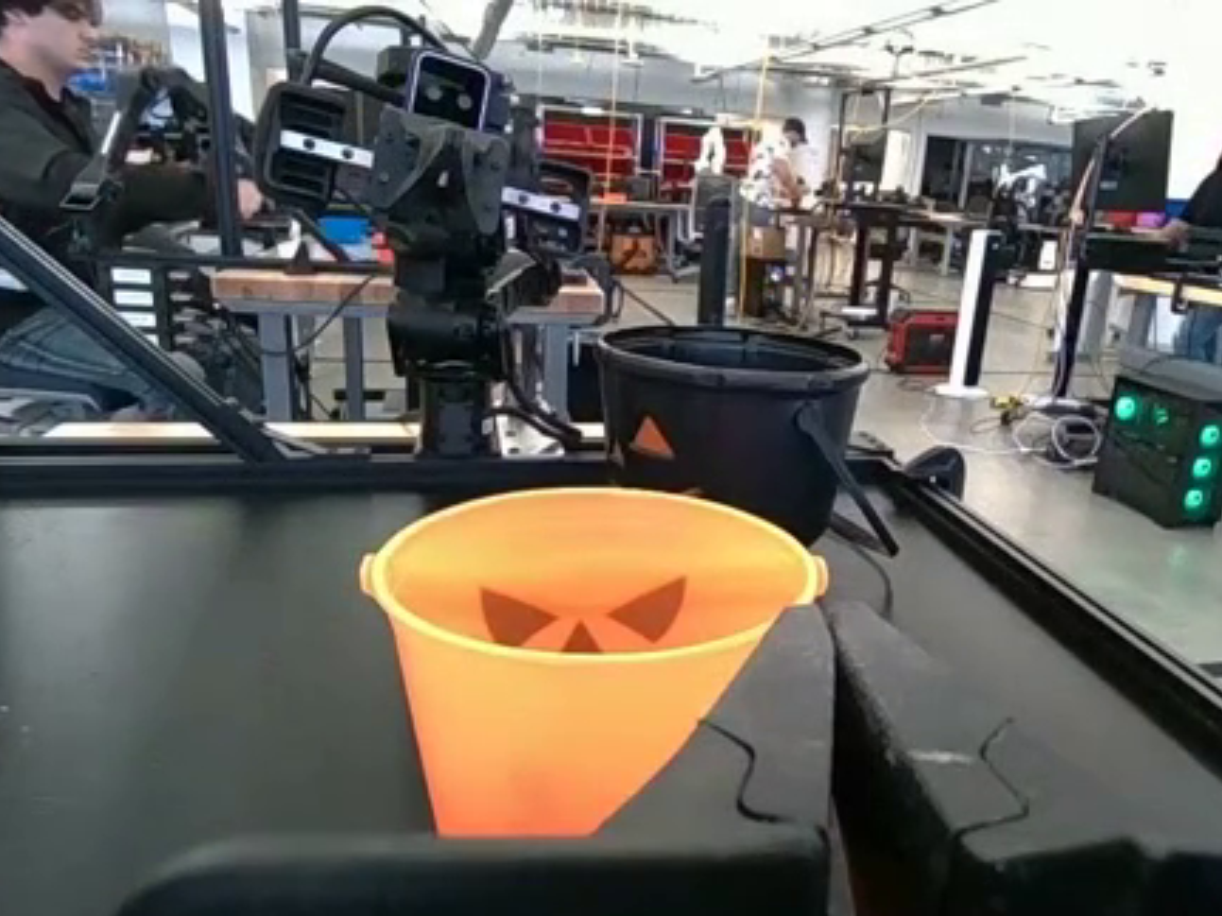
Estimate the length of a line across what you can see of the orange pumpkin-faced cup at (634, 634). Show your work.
True size: about 13.6 cm
Edges: (409, 705), (825, 575)
Size in pixels = sqrt((825 - 409)^2 + (705 - 575)^2) = 436 px
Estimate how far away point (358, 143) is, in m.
0.53
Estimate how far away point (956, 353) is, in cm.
471.9
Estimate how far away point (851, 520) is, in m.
0.69
